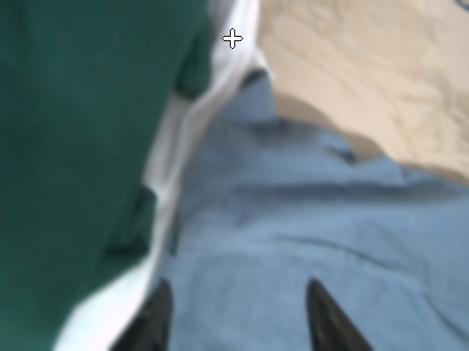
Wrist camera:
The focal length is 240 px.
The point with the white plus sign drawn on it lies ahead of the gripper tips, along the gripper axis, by 8.0 cm.
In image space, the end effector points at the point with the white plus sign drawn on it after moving up.
